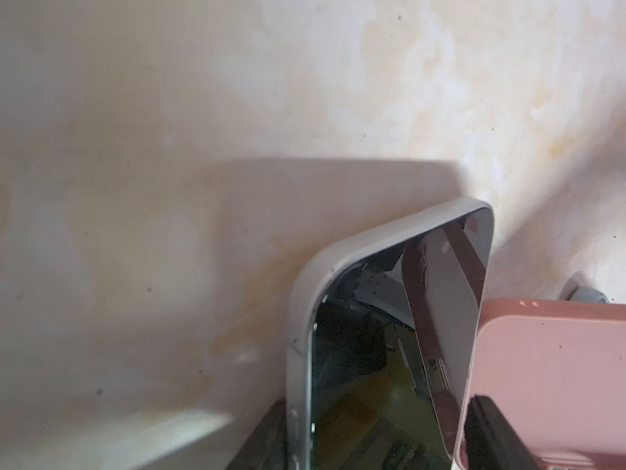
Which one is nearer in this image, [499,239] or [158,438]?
[158,438]

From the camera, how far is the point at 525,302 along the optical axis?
128 mm

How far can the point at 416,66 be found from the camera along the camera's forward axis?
86 millimetres

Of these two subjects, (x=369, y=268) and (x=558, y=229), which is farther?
(x=558, y=229)

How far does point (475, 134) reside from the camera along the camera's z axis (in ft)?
0.340

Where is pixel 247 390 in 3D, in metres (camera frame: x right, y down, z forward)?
(-0.014, 0.034, 0.095)

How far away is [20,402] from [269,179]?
0.054m

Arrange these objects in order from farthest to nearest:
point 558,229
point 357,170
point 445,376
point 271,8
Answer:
1. point 558,229
2. point 445,376
3. point 357,170
4. point 271,8

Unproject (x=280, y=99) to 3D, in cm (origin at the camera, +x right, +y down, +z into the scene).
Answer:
(-0.6, -2.5, 7.4)

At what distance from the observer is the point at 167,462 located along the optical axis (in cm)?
9.1

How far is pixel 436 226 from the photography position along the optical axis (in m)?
0.092

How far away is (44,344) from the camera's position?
72 millimetres

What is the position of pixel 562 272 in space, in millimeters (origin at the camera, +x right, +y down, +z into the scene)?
(123, 17, 164)

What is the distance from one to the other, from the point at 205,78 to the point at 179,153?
0.013m

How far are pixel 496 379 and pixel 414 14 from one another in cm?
12.6

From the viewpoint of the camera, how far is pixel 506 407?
0.144 meters

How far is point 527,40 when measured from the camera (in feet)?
0.333

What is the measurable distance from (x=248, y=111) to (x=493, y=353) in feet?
0.392

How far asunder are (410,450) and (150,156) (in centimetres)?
11.5

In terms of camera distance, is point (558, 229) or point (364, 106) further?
point (558, 229)

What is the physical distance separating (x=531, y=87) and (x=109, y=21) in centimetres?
11.5

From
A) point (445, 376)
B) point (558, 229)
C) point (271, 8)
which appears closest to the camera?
point (271, 8)

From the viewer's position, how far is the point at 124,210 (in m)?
0.070
